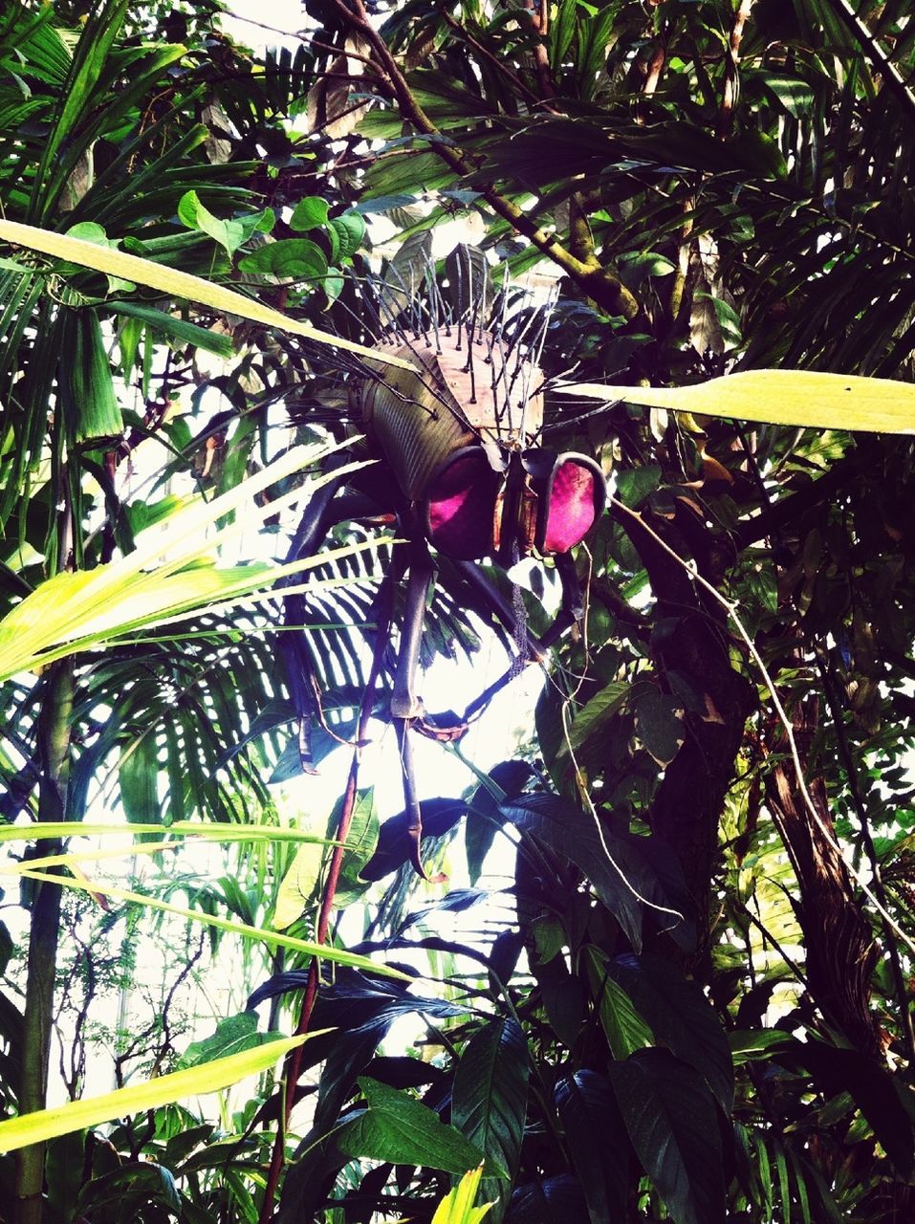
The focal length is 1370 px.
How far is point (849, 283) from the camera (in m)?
2.148
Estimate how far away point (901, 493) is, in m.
2.376
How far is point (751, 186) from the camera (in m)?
2.244
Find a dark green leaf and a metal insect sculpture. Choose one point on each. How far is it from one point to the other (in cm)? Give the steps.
Dark green leaf: pixel (679, 1018), depth ≈ 222.1 cm
Metal insect sculpture: pixel (447, 472), depth ≈ 157.3 cm
Offset in the image plane ≈ 89.7 cm
Depth offset = 222.1 - 157.3 = 64.8 cm
Total distance = √(offset in the image plane² + depth offset²) = √(89.7² + 64.8²) = 110.7 cm
